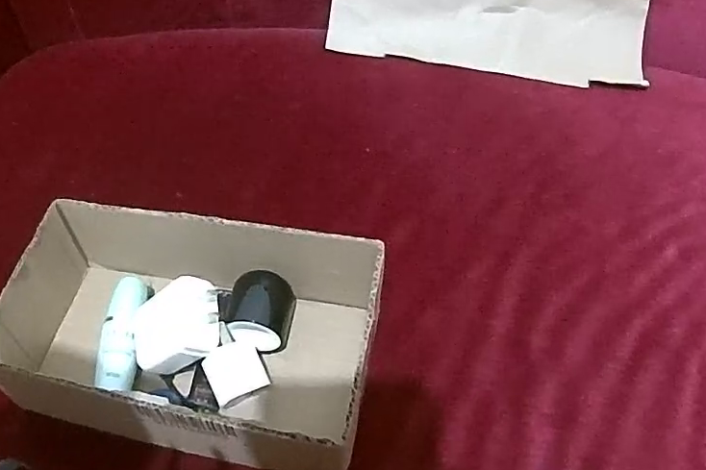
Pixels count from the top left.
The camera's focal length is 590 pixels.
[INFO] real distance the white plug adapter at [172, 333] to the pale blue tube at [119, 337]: 4.3cm.
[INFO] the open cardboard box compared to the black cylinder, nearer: The open cardboard box.
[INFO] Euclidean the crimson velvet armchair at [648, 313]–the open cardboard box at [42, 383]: 38.0cm.
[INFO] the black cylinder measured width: 4.2cm.
